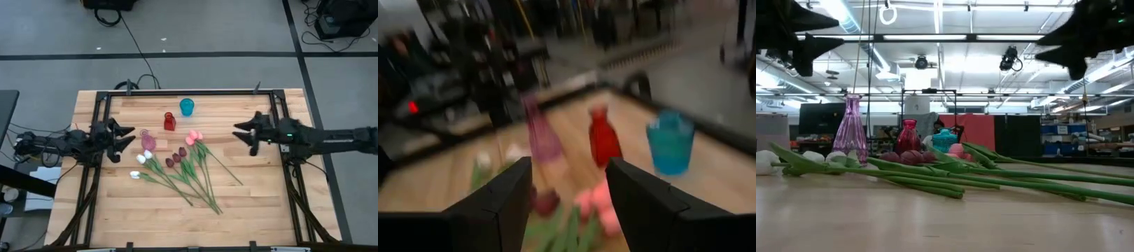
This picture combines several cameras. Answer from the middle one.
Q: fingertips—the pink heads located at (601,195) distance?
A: About 25.4 centimetres
